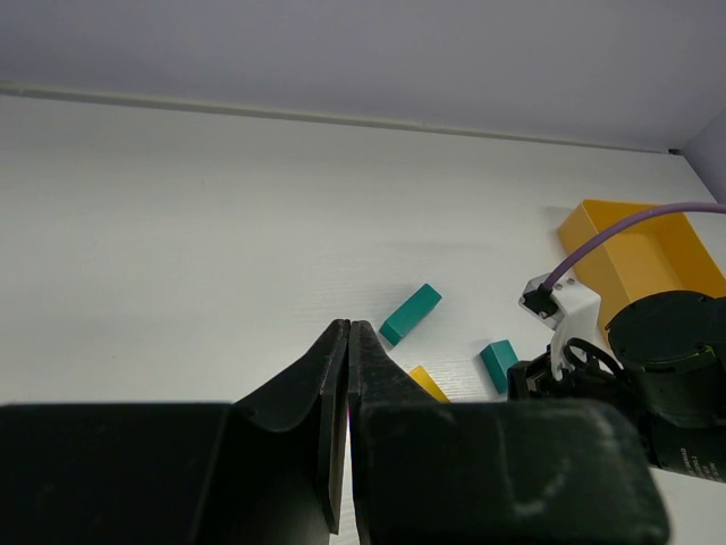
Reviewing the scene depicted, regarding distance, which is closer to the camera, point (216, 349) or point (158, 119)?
point (216, 349)

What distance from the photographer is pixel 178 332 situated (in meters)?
0.42

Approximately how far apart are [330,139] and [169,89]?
234mm

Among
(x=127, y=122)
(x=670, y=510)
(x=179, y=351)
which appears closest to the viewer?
(x=179, y=351)

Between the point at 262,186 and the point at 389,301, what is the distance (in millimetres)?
210

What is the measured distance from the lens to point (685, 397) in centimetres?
23.7

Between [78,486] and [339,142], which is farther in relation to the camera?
[339,142]

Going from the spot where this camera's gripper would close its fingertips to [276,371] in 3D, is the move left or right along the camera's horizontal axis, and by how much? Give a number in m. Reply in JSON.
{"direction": "left", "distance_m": 0.080}

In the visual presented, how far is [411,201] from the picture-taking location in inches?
23.34

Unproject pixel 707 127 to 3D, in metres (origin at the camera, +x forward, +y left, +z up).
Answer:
(0.822, -0.639, 0.283)

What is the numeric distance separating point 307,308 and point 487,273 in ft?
0.77

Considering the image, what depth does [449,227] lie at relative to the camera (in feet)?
1.92

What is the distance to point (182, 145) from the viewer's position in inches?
21.50

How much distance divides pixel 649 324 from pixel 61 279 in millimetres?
483

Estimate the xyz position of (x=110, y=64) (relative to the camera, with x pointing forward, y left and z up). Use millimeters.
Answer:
(569, 332, 278)

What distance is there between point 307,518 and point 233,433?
3.7cm

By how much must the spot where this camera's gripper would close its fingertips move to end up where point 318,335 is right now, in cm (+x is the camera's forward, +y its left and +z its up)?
(30.6, 4.3, -4.2)

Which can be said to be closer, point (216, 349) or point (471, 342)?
point (216, 349)

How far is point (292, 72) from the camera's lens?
0.62 meters

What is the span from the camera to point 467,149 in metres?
0.69

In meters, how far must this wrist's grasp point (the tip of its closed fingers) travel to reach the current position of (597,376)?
0.25

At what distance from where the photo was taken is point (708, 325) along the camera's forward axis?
0.23 metres

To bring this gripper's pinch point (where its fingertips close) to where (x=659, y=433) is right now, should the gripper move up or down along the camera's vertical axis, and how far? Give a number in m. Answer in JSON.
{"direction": "down", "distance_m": 0.078}

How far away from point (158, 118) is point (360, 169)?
26.6 cm

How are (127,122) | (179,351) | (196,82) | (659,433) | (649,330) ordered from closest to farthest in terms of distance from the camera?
(649,330), (659,433), (179,351), (127,122), (196,82)

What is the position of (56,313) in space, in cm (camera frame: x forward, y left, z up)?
(40.2, 28.4, -3.2)

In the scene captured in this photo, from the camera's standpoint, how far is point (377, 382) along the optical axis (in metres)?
0.09
